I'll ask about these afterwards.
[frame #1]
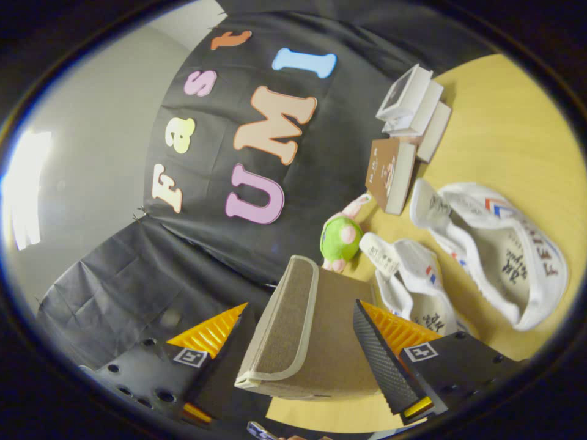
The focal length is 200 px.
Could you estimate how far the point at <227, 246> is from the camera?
~1192 millimetres.
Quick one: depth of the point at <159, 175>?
~1130 millimetres.
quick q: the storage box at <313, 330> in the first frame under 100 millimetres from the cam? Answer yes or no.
No.
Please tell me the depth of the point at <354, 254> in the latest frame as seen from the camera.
~506 millimetres.
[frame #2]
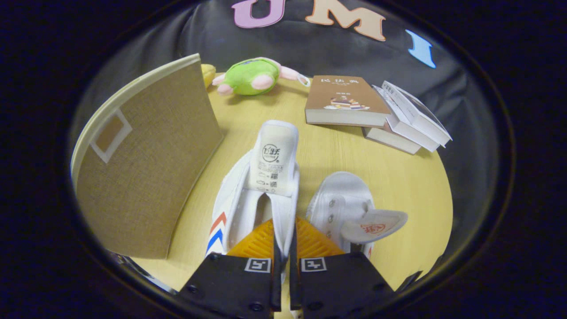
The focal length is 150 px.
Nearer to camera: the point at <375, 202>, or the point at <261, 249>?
The point at <261, 249>.
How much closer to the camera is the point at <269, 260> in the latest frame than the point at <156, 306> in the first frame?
696 millimetres.
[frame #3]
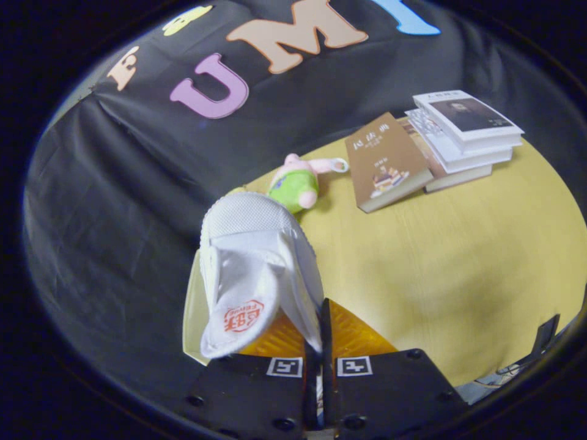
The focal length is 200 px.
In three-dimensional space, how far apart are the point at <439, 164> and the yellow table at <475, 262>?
~227 millimetres.
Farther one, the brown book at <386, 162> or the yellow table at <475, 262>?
The brown book.
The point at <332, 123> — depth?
~674 millimetres.
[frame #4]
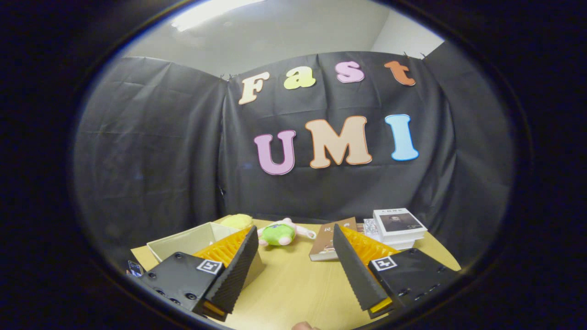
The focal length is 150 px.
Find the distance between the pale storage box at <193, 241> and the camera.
~319 millimetres.
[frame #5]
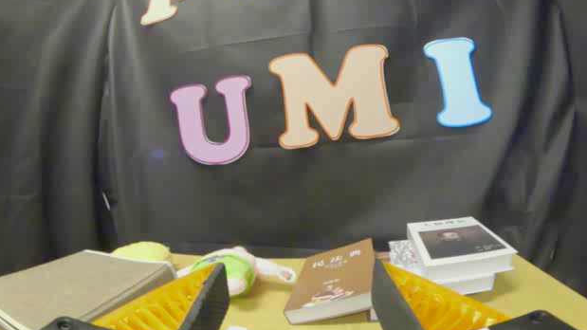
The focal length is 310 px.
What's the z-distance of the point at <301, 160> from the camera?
~955 millimetres.
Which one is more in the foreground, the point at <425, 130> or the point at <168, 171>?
The point at <425, 130>.
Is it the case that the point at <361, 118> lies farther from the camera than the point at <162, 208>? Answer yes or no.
No.
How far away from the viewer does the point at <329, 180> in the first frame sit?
~867 millimetres.
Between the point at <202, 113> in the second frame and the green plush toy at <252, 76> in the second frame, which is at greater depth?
The green plush toy at <252, 76> in the second frame.
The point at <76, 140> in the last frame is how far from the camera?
~1008 millimetres.
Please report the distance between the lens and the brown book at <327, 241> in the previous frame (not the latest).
~488 millimetres.
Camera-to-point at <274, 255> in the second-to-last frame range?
~464 millimetres.
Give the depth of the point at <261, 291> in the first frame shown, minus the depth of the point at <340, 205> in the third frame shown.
648 millimetres.
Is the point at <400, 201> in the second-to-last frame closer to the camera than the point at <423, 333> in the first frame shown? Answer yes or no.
No.
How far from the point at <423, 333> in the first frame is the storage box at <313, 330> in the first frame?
~162 millimetres.
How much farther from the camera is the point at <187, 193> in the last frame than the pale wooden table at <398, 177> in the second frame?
810 millimetres.
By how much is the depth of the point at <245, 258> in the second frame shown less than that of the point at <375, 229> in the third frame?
305 millimetres.
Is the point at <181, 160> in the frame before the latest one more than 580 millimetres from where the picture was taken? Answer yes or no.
Yes.
